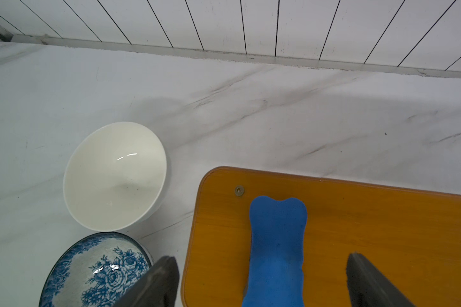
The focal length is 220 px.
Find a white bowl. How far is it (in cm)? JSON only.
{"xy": [114, 174], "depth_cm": 29.8}
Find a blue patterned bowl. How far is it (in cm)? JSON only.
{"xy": [94, 281], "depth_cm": 26.0}
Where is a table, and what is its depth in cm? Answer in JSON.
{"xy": [303, 115], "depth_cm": 33.0}
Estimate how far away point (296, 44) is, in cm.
34.8
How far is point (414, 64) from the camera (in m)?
0.36
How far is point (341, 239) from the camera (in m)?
0.15
